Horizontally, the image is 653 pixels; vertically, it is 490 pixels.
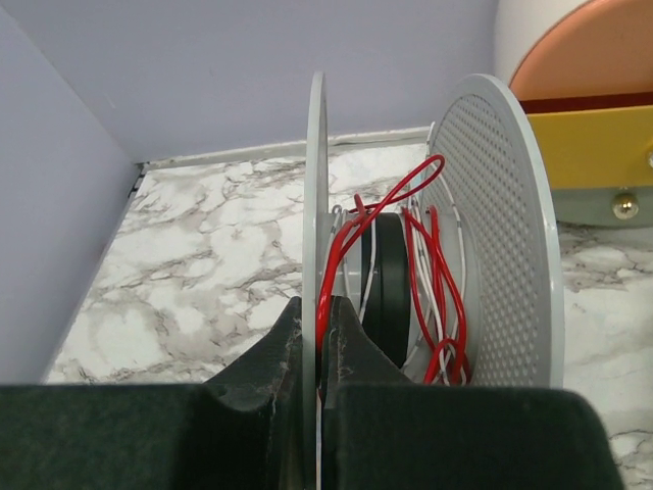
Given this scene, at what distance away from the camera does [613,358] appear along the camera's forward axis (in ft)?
1.216

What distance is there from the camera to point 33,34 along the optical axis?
1.873ft

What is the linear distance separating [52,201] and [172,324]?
0.825ft

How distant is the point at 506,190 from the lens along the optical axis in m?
0.146

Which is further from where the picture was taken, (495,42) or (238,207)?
(238,207)

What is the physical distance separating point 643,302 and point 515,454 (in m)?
0.458

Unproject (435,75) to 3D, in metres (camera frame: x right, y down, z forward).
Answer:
(0.134, -0.208, 0.538)

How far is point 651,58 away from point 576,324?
0.227 metres

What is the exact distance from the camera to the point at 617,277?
41.2 centimetres

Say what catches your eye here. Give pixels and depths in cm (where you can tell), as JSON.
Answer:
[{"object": "red cable", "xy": [451, 285]}, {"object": "grey plastic spool", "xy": [505, 224], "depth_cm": 14.7}]

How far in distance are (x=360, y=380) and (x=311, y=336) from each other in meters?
0.028

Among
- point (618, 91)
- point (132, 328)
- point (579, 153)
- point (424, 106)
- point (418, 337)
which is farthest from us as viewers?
point (424, 106)

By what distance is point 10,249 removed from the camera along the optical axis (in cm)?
54.0

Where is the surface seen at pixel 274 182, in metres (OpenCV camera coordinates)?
(-0.070, -0.086, 0.614)

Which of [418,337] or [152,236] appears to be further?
[152,236]

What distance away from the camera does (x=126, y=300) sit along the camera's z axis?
556 millimetres

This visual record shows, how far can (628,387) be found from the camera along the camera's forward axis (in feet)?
1.166

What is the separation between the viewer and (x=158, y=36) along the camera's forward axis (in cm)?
55.0
